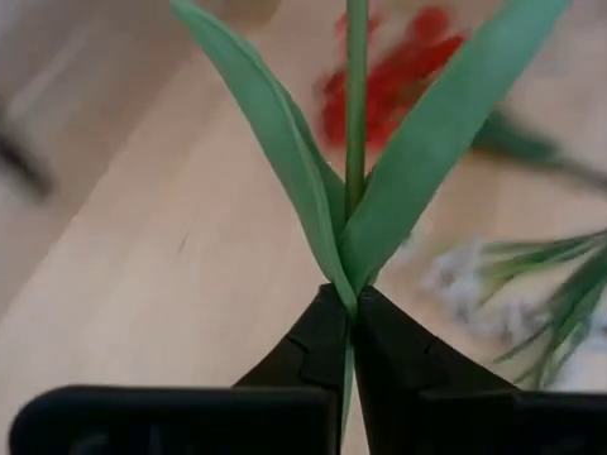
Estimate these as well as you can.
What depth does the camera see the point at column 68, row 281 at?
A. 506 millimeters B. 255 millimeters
B.
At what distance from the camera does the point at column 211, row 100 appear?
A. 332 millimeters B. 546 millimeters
A.
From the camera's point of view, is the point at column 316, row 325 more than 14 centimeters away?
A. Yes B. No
B.
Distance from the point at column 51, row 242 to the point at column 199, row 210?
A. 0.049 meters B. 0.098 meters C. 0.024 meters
B.
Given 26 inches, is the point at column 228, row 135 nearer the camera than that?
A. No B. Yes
B.
